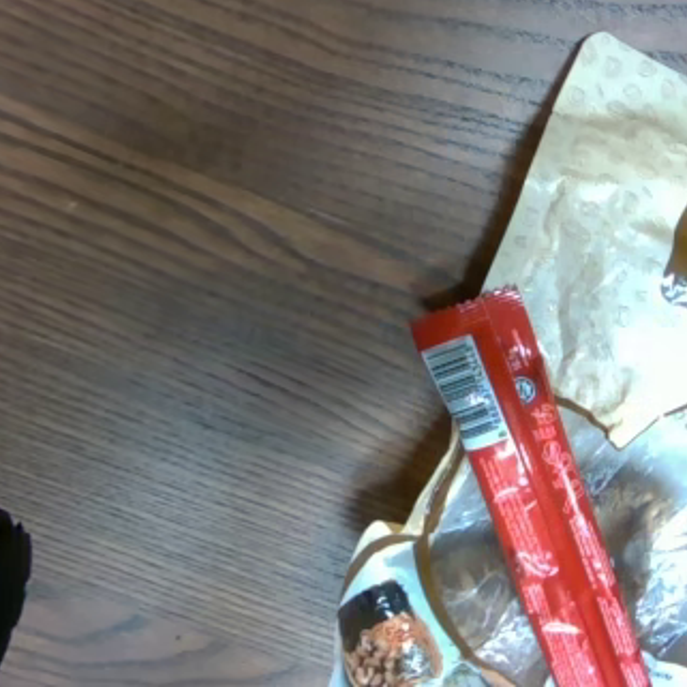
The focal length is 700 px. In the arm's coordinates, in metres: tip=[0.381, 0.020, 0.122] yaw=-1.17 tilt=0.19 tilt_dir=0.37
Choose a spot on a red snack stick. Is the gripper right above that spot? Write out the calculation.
Red snack stick: pixel (476, 337)
Spot straight below the gripper: (376, 304)
Error right in the image ≈ 0.029 m
Error up in the image ≈ -0.004 m
Image right, in the arm's axes = (cos(yaw), sin(yaw)) = (cos(-1.17), sin(-1.17)) = (0.390, -0.921)
Image up, in the arm's axes = (-sin(yaw), cos(yaw)) = (0.921, 0.390)
Move = error right × image right + error up × image up = 0.029 × (0.390, -0.921) + (-0.004) × (0.921, 0.390) = (0.008, -0.028) m
Target = tip + move = (0.381, 0.020) + (0.008, -0.028) = (0.389, -0.008) m
Length of the move = √(0.008² + (-0.028)²) = 0.029 m
Lined up (within 0.02 m)? 0.029 ≥ 0.02, so no
